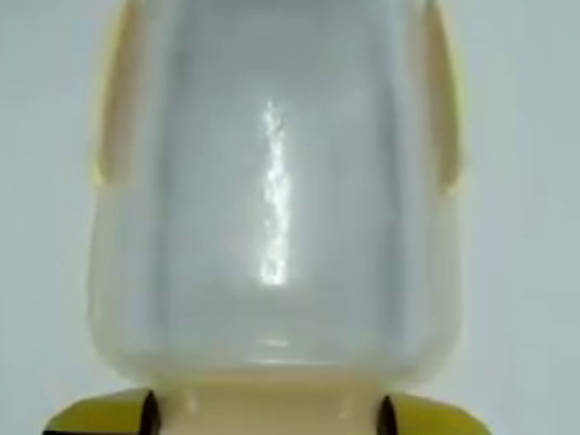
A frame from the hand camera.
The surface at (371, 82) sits 0.193 meters from the camera.
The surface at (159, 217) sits 0.178 meters from the camera.
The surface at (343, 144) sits 0.184 meters from the camera.
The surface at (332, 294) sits 0.171 meters from the camera.
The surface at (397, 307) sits 0.173 meters from the camera.
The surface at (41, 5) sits 0.221 meters from the camera.
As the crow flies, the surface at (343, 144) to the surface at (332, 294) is 0.061 meters.
